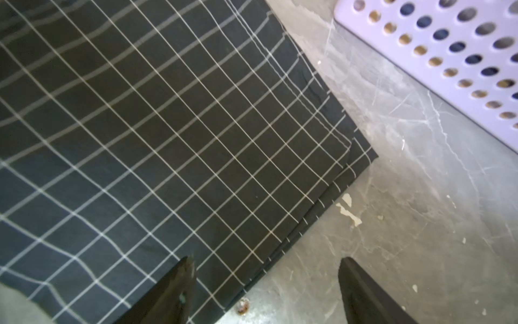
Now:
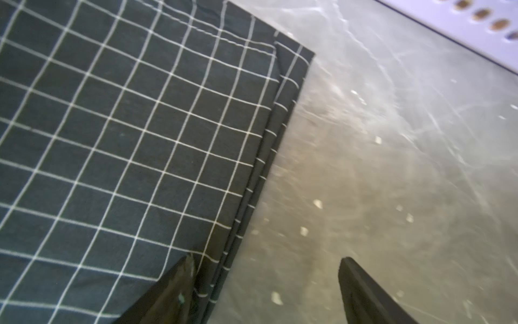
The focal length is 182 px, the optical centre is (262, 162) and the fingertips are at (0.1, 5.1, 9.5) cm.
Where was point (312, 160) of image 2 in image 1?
[412, 250]
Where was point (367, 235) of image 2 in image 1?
[450, 320]
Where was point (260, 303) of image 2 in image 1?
out of view
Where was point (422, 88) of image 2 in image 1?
[501, 200]
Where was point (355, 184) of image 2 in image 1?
[444, 276]
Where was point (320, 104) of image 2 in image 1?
[421, 203]
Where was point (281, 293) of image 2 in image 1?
out of view
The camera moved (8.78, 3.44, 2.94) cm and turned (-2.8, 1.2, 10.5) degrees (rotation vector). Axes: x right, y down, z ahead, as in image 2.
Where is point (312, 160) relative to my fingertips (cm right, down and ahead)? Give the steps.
In image 1: (412, 250)
Lens distortion: small
With the camera's turn undone = (412, 250) rotated by (2.8, -1.2, -10.5) degrees = (415, 211)
Disparity in x = 415 − 312 = 103 px
Pixels from centre = 415 − 262 = 153 px
Depth = (focal length × move right − pixels from centre × move ahead) / disparity = (182 × 8.78 − 153 × 2.94) / 103 = (1597.96 − 449.82) / 103 = 1148.14 / 103 = 11.1 cm
Right of the camera = (x − centre x) × depth / focal length = (312 − 262) × 11.1 / 182 = 3.0 cm
Down from the camera = (y − centre y) × depth / focal length = (160 − 162) × 11.1 / 182 = -0.1 cm
From the fingertips = (right, down, depth) − fingertips = (3.0, -0.1, 11.1) − (0.1, 5.1, 9.5) = (2.9, -5.2, 1.6) cm
Between the fingers? no
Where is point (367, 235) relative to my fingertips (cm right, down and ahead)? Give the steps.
In image 1: (450, 320)
Lens distortion: small
With the camera's turn undone = (450, 320) rotated by (2.8, -1.2, -10.5) degrees = (459, 268)
Disparity in x = 459 − 367 = 92 px
Pixels from centre = 459 − 262 = 197 px
Depth = (focal length × move right − pixels from centre × move ahead) / disparity = (182 × 8.78 − 197 × 2.94) / 92 = (1597.96 − 579.18) / 92 = 1018.78 / 92 = 11.1 cm
Right of the camera ≈ 6.4 cm
Down from the camera ≈ 4.1 cm
From the fingertips = (right, down, depth) − fingertips = (6.4, 4.1, 11.1) − (0.1, 5.1, 9.5) = (6.3, -1.0, 1.6) cm
Between the fingers? no
